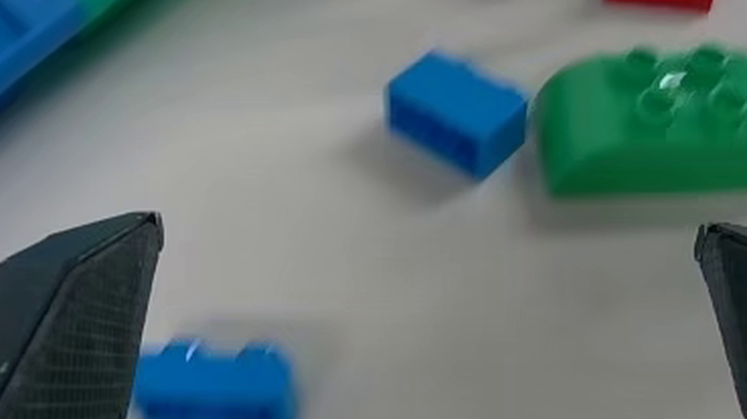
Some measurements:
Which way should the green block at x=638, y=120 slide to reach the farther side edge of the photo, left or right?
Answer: left
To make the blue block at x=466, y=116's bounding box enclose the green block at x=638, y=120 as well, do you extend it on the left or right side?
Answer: right
